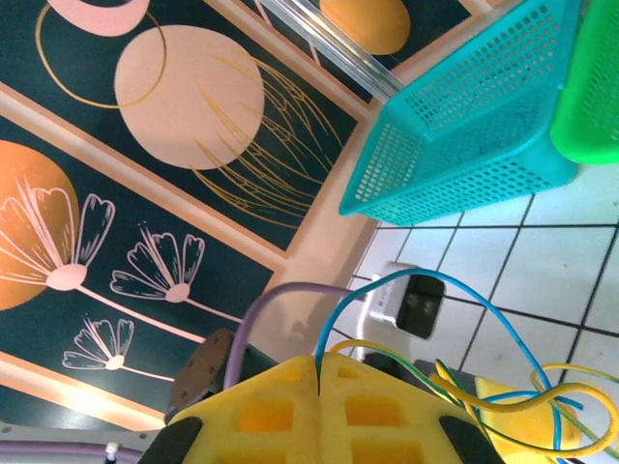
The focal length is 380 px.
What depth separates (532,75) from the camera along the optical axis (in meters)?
0.53

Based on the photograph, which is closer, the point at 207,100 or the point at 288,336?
the point at 207,100

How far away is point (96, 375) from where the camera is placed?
0.62m

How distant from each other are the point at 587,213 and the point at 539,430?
0.922 feet

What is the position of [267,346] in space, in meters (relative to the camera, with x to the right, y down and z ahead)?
(-0.079, 0.209, 0.722)

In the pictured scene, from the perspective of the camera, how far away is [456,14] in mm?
578

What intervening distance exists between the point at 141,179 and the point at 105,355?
0.977 feet

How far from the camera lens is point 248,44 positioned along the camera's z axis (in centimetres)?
70.0

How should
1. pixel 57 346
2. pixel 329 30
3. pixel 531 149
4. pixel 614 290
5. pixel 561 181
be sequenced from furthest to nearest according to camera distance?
pixel 329 30
pixel 57 346
pixel 561 181
pixel 531 149
pixel 614 290

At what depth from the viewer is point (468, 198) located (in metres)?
0.48

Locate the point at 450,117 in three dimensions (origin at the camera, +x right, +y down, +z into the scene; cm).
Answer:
(24.2, -20.3, 65.2)

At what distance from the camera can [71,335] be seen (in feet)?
1.99

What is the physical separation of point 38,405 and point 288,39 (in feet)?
2.50

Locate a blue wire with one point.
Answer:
(416, 272)

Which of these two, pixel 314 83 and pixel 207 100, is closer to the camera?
pixel 207 100

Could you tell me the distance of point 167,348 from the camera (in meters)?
0.66

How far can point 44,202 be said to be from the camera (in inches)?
23.23

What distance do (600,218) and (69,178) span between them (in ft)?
2.31
